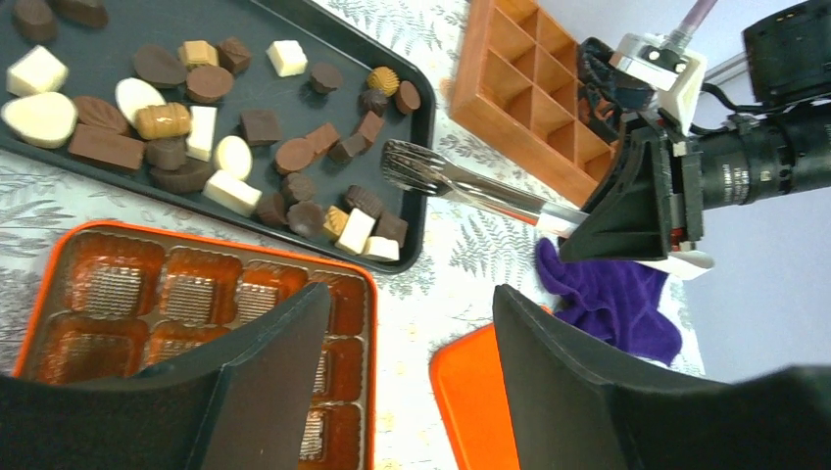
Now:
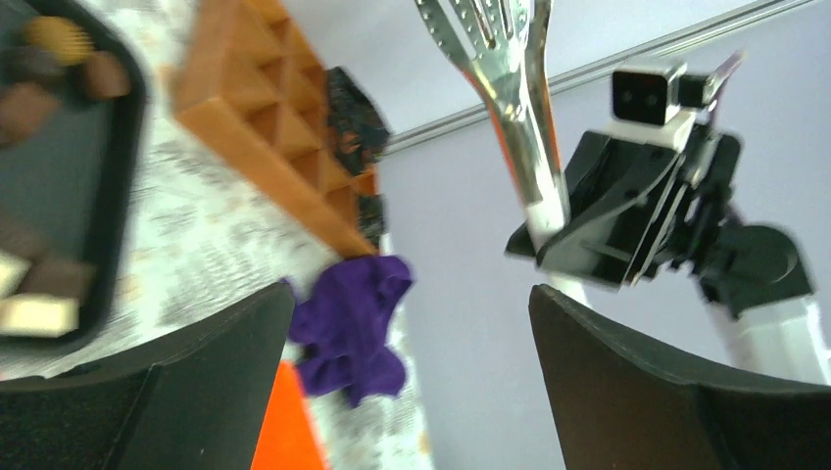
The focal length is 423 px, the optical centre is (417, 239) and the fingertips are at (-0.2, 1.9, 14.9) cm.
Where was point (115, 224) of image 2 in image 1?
[419, 195]
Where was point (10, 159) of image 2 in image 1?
[364, 160]
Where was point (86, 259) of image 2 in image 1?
[402, 218]
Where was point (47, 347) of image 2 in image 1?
[388, 268]
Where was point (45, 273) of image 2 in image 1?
[383, 225]
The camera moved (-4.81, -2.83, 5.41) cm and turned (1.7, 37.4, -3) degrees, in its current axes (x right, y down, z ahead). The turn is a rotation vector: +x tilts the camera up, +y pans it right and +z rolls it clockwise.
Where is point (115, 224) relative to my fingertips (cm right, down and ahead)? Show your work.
Same point in image 1: (419, 195)
Lens distortion: small
With the camera's turn undone = (419, 195) rotated by (-1.7, -37.4, 3) degrees = (100, 190)
Parallax in y = 190 − 224 = -34 px
Pixels from centre = 190 − 239 = -49 px
Depth = (focal length × move down − pixels from centre × move ahead) / parallax = (423 × (-2.83) − (-49) × 5.41) / (-34) = (-1197.09 − (-265.09)) / (-34) = -932 / (-34) = 27.4 cm
Right of the camera ≈ -19.9 cm
Down from the camera ≈ -1.0 cm
Offset = (right, down, depth) − fingertips = (-19.9, -1.0, 27.4) − (-0.2, 1.9, 14.9) = (-19.7, -2.9, 12.5) cm
Between the fingers? no
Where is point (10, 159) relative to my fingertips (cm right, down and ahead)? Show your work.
Same point in image 1: (364, 160)
Lens distortion: small
With the camera's turn undone = (364, 160) rotated by (-1.7, -37.4, 3) degrees = (9, 133)
Parallax in y = 133 − 159 = -26 px
Pixels from centre = 133 − 239 = -106 px
Depth = (focal length × move down − pixels from centre × move ahead) / parallax = (423 × (-2.83) − (-106) × 5.41) / (-26) = (-1197.09 − (-573.46)) / (-26) = -623.63 / (-26) = 24.0 cm
Right of the camera ≈ -23.4 cm
Down from the camera ≈ -4.7 cm
Offset = (right, down, depth) − fingertips = (-23.4, -4.7, 24.0) − (-0.2, 1.9, 14.9) = (-23.2, -6.6, 9.1) cm
Between the fingers? no
